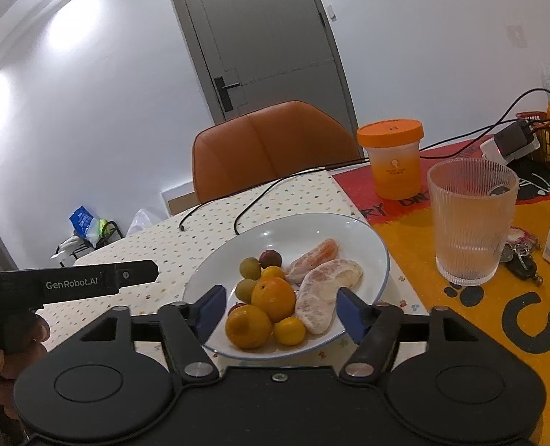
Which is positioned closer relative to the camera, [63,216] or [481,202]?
[481,202]

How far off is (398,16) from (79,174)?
2185 mm

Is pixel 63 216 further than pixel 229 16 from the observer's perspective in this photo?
Yes

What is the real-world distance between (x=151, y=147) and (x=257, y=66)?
2.834 feet

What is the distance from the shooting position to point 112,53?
1.323 metres

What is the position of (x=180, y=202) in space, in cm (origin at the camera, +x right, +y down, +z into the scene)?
(-63.5, -13.8, 176.5)

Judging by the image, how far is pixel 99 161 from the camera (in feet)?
5.368

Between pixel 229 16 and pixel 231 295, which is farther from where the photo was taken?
pixel 229 16

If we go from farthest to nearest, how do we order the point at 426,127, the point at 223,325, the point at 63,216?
1. the point at 63,216
2. the point at 426,127
3. the point at 223,325

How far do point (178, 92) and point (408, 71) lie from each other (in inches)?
52.52

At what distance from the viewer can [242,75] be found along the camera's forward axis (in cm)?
150.4

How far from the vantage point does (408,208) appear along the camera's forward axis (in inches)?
13.83

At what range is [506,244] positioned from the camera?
0.669 ft

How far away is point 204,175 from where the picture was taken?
65.1 centimetres

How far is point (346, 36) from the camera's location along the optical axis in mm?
1245

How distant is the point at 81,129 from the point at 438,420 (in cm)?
217.7

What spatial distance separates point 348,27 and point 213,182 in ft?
3.993

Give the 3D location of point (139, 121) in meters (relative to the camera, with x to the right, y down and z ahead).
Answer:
(-0.897, -0.673, 1.562)

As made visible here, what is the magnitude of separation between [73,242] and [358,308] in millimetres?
2254

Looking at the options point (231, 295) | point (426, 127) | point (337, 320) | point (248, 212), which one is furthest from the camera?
point (426, 127)

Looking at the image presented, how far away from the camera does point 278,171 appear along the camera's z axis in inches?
30.27

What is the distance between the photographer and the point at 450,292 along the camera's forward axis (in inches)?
8.15

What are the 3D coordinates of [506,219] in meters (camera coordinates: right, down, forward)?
(0.181, -0.003, 0.157)
